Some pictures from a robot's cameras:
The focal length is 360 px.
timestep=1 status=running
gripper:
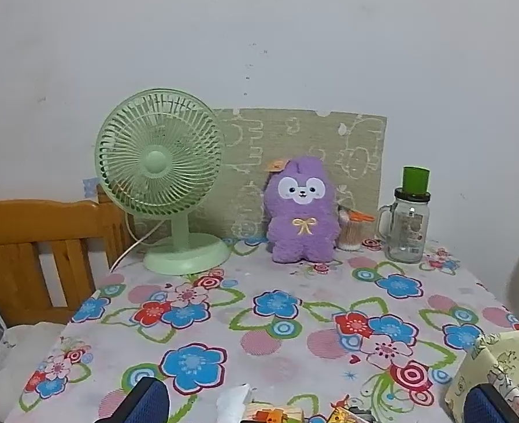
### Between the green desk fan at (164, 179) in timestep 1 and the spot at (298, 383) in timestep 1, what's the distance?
351mm

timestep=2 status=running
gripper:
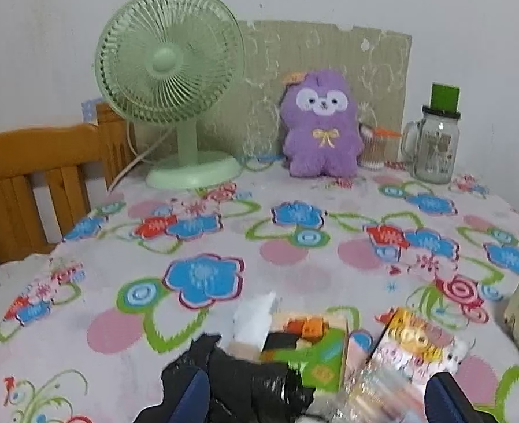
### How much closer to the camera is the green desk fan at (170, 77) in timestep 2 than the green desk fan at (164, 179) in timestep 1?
78mm

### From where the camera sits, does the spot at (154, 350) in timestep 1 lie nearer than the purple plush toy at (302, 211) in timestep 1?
yep

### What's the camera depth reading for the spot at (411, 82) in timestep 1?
691mm

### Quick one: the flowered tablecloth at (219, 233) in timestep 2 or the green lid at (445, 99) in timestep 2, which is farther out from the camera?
the green lid

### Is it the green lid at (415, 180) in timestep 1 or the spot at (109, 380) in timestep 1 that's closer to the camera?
the spot at (109, 380) in timestep 1

